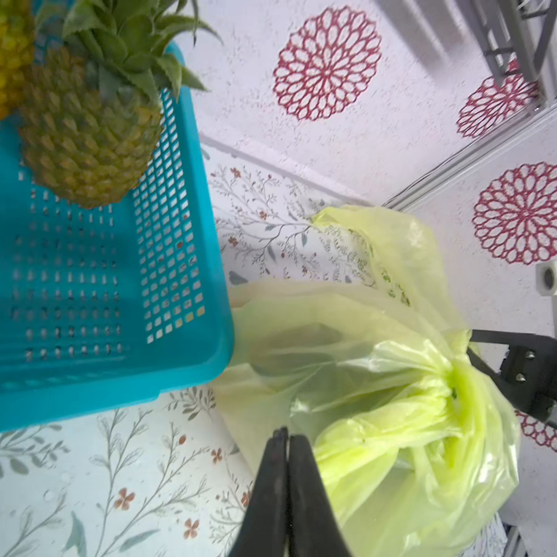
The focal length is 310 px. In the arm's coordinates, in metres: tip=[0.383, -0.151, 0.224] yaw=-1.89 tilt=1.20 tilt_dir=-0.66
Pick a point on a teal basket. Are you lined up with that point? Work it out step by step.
Teal basket: pixel (48, 310)
Spot straight below the gripper: (102, 484)
Gap right in the picture ≈ -0.074 m
Gap up in the picture ≈ 0.110 m
Picture right, in the arm's axes = (cos(yaw), sin(yaw)) = (cos(-1.89), sin(-1.89)) = (-0.314, -0.949)
Picture up, in the arm's axes = (-sin(yaw), cos(yaw)) = (0.949, -0.314)
Move = gap right · picture right + gap up · picture up = -0.074 · (-0.314, -0.949) + 0.110 · (0.949, -0.314) = (0.128, 0.036) m
Goal = tip + move = (0.383, -0.151) + (0.128, 0.036) = (0.511, -0.115) m
Distance to move = √(0.128² + 0.036²) = 0.133 m
Lined up (within 0.02 m)? 0.133 ≥ 0.02, so no
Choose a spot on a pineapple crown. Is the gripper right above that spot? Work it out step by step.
Pineapple crown: pixel (119, 33)
Spot straight below the gripper: (102, 484)
Gap right in the picture ≈ -0.099 m (as if seen from straight overhead; perspective puts the point's pixel right of the landing spot)
Gap up in the picture ≈ 0.215 m
Picture right, in the arm's axes = (cos(yaw), sin(yaw)) = (cos(-1.89), sin(-1.89)) = (-0.314, -0.949)
Picture up, in the arm's axes = (-sin(yaw), cos(yaw)) = (0.949, -0.314)
Move = gap right · picture right + gap up · picture up = -0.099 · (-0.314, -0.949) + 0.215 · (0.949, -0.314) = (0.235, 0.026) m
Goal = tip + move = (0.383, -0.151) + (0.235, 0.026) = (0.618, -0.125) m
Distance to move = √(0.235² + 0.026²) = 0.236 m
Lined up (within 0.02 m)? 0.236 ≥ 0.02, so no
